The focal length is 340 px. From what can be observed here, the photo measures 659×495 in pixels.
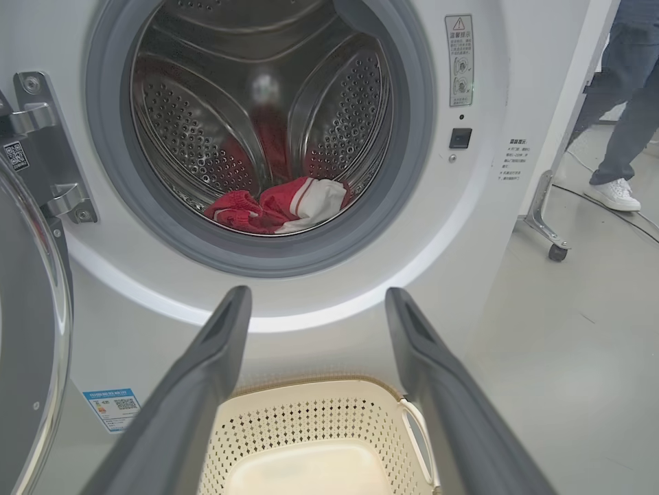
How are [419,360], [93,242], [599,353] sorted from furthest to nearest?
1. [599,353]
2. [93,242]
3. [419,360]

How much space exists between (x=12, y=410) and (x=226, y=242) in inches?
9.04

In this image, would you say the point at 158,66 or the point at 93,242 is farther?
the point at 158,66

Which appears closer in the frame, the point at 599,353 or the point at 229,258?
the point at 229,258

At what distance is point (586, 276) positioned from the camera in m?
0.94

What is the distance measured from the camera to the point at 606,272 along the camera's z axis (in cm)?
95.6

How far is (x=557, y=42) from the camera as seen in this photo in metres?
0.29

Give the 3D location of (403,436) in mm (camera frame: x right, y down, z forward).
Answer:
(94, 240, 427)

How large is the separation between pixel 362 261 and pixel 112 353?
324 millimetres

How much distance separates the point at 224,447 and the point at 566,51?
59.4cm

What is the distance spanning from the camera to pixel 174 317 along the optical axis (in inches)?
15.30

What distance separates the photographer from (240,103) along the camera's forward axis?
609 mm

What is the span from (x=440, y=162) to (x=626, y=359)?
2.258 ft

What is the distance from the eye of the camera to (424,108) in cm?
31.9

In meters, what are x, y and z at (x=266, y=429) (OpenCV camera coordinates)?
(-0.088, 0.257, 0.475)

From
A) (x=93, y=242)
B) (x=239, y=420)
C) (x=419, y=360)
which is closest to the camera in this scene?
(x=419, y=360)

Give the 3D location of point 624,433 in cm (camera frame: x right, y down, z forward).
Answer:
(49.8, 31.4, 55.3)

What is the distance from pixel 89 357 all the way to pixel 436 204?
453 mm

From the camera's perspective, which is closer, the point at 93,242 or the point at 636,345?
the point at 93,242

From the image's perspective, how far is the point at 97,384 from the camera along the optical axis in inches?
16.87

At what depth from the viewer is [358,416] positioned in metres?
0.49

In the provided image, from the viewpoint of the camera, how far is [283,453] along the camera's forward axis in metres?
0.49

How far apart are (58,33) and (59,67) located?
0.083 ft
